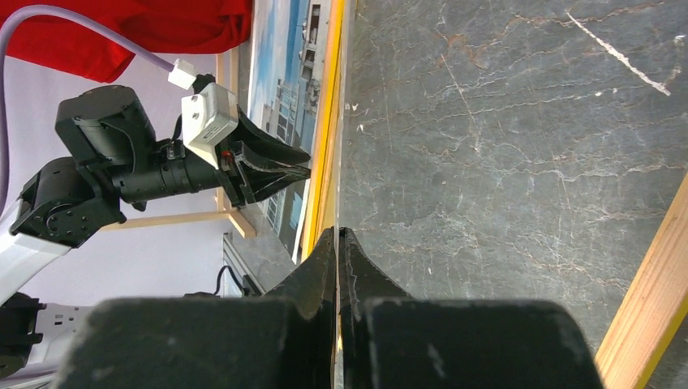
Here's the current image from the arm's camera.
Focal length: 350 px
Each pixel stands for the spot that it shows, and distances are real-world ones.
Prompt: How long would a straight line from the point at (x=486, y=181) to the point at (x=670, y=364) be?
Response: 0.127 m

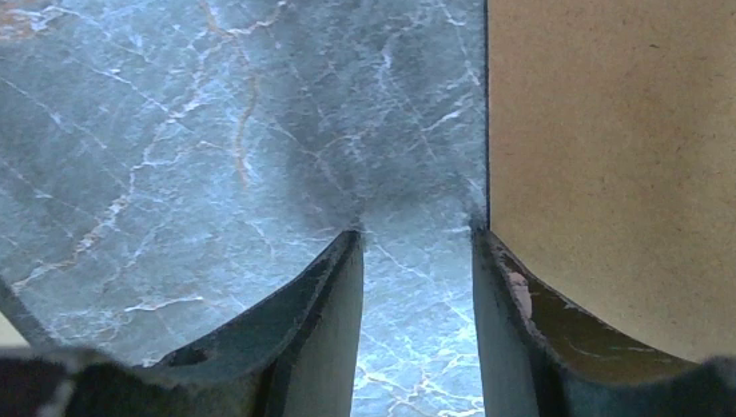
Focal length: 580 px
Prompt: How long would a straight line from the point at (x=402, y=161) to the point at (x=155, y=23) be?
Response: 0.063 m

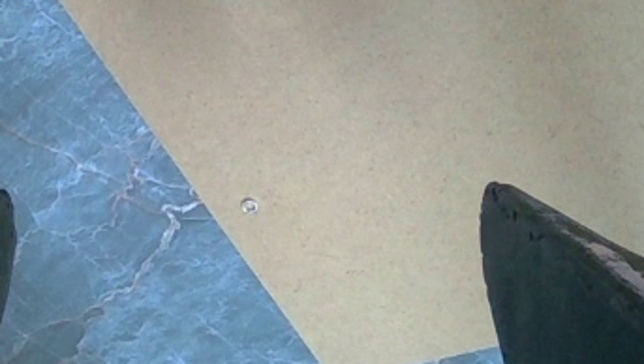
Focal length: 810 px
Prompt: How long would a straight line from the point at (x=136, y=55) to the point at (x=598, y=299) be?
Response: 0.145 m

